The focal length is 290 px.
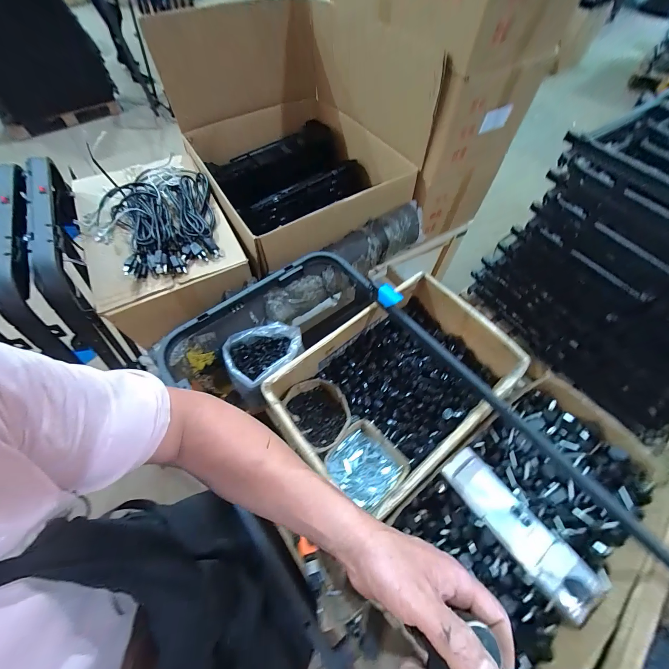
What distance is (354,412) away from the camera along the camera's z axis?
0.74m

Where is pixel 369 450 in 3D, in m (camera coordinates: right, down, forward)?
(0.082, 0.278, 0.701)

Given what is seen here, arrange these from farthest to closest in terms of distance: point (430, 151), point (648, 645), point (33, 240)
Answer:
point (430, 151) > point (33, 240) > point (648, 645)

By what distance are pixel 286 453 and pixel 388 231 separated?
71.2 centimetres

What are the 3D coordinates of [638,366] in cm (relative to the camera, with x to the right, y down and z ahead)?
(142.8, 15.0, 137.8)

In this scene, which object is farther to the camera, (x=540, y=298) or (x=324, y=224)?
(x=540, y=298)

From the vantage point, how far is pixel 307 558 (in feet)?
2.04

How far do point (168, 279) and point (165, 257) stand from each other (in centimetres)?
5.3

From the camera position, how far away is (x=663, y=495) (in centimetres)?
58.8

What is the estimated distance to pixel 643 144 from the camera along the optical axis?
3.691ft

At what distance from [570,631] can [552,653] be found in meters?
0.05

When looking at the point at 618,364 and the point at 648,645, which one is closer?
the point at 648,645

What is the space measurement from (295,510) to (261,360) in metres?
0.43

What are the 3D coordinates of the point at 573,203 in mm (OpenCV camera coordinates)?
(857, -469, 1054)

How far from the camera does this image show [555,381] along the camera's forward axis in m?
0.69

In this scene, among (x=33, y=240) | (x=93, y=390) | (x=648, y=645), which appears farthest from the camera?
(x=33, y=240)

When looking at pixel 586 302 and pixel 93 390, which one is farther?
pixel 586 302

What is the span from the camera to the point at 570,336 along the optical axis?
1.35 m

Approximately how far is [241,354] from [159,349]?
6.95 inches

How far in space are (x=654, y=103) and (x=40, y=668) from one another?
1.81 meters

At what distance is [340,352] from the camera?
0.80m

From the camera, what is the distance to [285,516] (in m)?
0.32

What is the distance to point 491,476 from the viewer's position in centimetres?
67.0
